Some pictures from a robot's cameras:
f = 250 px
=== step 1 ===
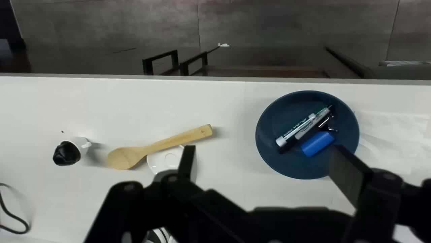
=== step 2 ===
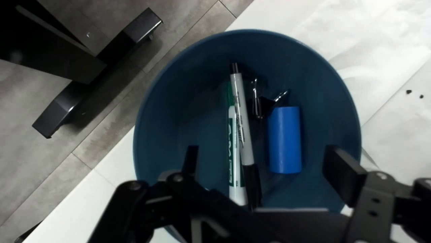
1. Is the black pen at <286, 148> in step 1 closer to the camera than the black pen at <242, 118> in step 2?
no
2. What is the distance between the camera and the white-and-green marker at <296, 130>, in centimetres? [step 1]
47.2 cm
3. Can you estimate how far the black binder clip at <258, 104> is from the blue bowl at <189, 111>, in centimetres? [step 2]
6.2 cm
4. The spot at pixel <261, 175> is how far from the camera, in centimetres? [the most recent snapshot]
22.5 cm
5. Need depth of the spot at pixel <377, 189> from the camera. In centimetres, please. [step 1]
9.9 cm
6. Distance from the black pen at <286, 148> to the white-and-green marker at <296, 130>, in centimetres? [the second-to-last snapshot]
4.1 cm
